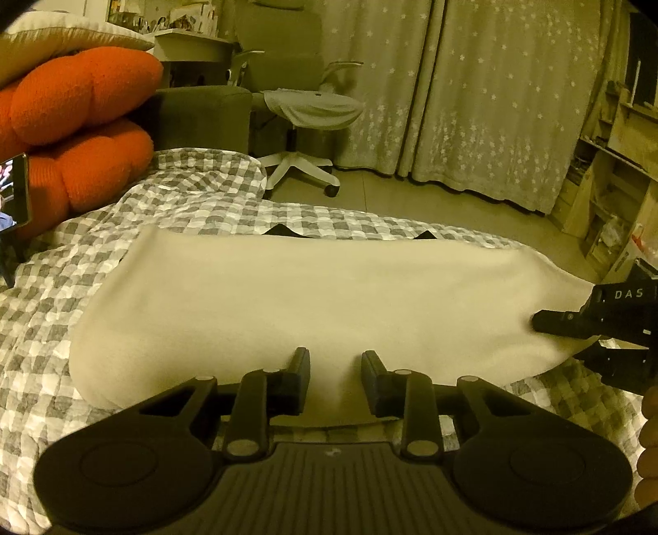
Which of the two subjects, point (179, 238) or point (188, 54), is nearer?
point (179, 238)

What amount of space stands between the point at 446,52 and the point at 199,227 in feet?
5.785

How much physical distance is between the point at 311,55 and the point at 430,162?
0.937m

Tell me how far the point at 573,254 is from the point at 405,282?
2.007 meters

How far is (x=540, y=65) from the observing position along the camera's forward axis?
3.907 feet

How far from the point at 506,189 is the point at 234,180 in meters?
1.866

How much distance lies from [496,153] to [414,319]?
191.3cm

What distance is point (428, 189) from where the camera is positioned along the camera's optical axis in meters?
1.767

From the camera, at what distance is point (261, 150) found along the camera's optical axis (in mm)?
1588

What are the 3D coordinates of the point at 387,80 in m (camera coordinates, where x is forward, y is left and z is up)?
(1.445, -0.319, 1.176)

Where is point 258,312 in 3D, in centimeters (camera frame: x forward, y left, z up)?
(18.9, 4.6, -1.7)

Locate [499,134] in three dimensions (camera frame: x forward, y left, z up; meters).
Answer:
(1.525, -1.037, 0.939)

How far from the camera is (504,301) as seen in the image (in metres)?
0.229

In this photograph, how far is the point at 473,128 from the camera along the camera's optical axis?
152.9cm

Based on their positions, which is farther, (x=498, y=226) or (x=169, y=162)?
(x=498, y=226)

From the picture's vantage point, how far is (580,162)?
151.8 centimetres

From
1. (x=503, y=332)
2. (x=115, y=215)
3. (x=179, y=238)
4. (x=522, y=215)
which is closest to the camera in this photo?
(x=503, y=332)

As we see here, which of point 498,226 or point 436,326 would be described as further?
point 498,226

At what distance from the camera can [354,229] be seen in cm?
34.2

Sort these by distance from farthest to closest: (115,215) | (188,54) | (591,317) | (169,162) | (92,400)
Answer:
(188,54), (169,162), (115,215), (591,317), (92,400)

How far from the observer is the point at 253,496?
0.151 feet

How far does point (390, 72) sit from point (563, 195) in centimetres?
150.5

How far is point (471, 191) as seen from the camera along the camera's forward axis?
73.06 inches
